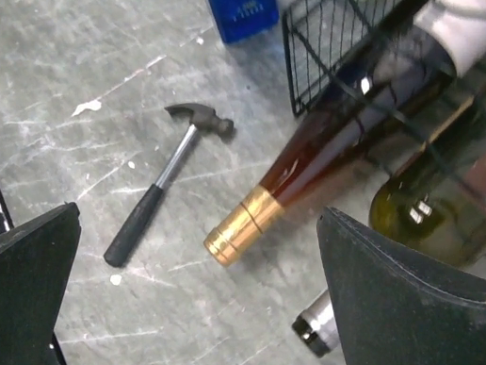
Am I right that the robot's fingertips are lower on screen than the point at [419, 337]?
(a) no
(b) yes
a

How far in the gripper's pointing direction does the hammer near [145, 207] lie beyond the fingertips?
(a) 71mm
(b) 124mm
b

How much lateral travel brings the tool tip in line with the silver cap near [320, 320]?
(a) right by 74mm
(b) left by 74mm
a

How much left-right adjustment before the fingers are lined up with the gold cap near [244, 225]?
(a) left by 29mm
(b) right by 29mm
b

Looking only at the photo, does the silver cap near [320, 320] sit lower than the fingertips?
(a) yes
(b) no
a

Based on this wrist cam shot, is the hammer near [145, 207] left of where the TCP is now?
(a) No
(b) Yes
b

